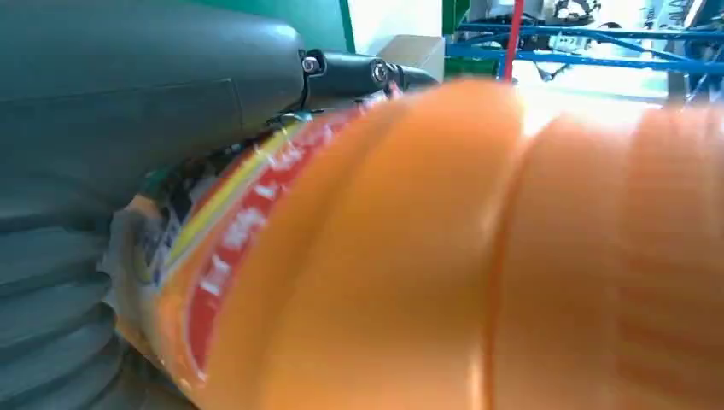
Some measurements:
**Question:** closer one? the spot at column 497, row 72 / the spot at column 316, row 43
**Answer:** spot at column 316, row 43

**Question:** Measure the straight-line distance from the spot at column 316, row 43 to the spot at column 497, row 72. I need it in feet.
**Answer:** 6.6

